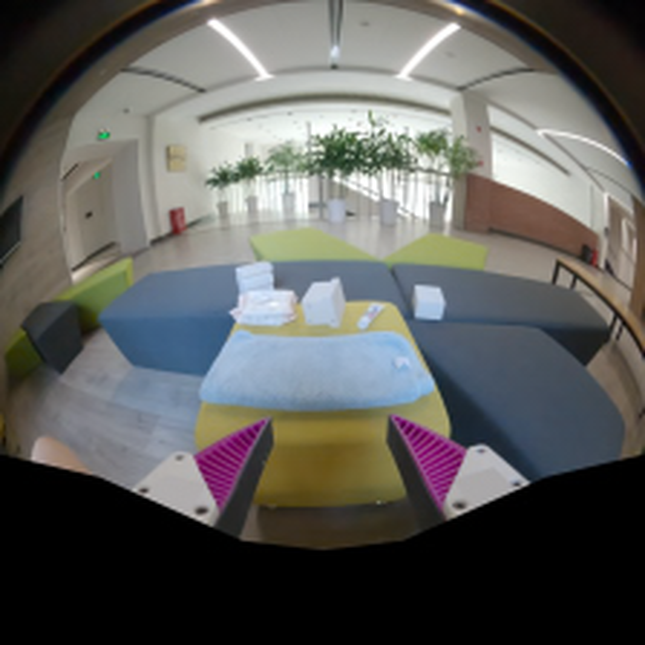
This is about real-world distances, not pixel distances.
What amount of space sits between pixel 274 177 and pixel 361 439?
657.1 cm

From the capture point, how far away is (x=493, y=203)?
365.5 cm

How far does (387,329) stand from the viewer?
0.560 meters

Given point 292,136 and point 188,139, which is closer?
point 188,139

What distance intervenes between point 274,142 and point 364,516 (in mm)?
8082

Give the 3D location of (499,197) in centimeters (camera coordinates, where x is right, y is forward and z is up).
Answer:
(349.6, 355.9, 246.7)

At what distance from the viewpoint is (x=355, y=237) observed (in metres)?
3.180

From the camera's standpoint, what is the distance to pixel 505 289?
837 mm

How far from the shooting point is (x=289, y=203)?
554.0cm

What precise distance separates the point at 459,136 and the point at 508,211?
1.821 meters

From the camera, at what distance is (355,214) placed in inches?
190.66

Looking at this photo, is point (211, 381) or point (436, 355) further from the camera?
point (436, 355)

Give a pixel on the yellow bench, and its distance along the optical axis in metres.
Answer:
[289,447], 0.338 metres

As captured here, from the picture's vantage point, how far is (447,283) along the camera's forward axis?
0.872 meters

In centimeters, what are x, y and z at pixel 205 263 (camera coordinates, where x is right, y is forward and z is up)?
(-136.6, 266.6, 68.3)

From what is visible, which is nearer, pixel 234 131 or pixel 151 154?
pixel 151 154

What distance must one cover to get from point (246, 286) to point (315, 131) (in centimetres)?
712.2

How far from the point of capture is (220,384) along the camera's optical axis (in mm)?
393
